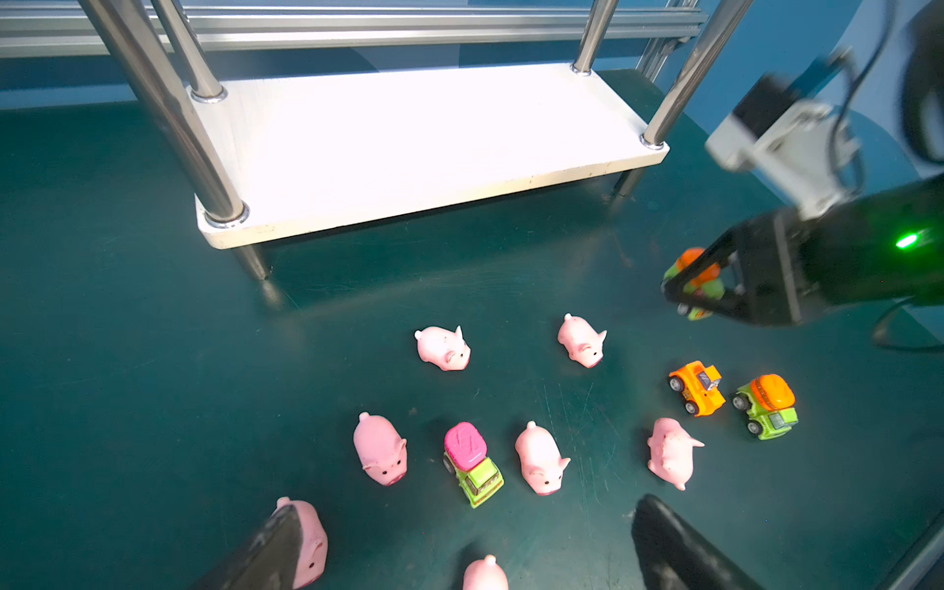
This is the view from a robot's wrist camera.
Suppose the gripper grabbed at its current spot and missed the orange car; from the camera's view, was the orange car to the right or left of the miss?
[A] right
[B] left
A
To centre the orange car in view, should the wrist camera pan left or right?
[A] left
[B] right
B
